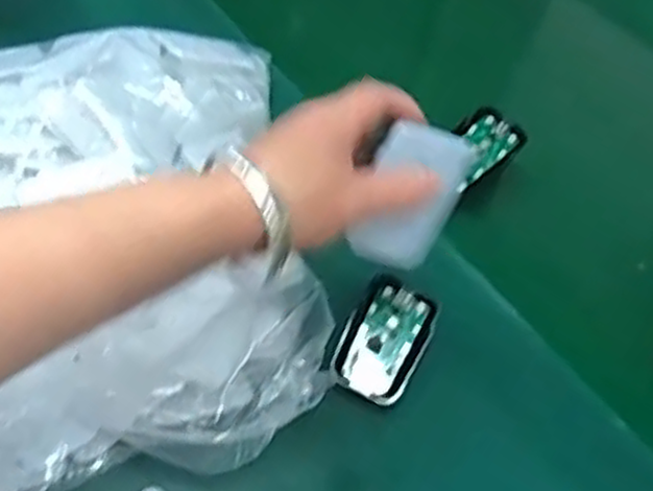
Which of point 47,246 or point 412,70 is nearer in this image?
point 47,246

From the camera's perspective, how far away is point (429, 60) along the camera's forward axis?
123.8cm

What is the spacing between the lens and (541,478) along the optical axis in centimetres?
46.6

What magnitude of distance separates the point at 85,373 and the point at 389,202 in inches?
7.54

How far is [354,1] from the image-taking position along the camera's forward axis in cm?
127.3

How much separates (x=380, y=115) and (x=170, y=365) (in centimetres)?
18.0

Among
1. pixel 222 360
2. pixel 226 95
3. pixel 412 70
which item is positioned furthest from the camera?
pixel 412 70

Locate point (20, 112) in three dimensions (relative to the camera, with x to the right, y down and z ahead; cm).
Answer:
(-18.7, -8.1, 47.0)

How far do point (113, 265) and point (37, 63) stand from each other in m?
0.269

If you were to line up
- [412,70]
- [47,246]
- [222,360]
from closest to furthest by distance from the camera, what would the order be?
1. [47,246]
2. [222,360]
3. [412,70]

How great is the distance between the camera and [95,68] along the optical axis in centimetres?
50.1

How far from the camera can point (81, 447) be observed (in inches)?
16.21

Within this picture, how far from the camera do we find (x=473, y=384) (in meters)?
0.472

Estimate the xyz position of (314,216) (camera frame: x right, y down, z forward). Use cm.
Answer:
(-0.6, -1.3, 35.0)

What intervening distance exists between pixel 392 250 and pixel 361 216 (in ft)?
0.120

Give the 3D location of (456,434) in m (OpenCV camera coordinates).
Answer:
(0.075, 0.110, 0.464)

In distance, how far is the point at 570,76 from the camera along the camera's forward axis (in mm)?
1242

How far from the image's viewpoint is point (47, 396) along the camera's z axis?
414 millimetres

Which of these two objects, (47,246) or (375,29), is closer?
(47,246)

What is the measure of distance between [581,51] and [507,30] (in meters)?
0.114

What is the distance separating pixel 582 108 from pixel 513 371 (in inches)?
34.73

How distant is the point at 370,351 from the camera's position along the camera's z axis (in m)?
0.466

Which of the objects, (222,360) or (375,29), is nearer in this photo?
(222,360)
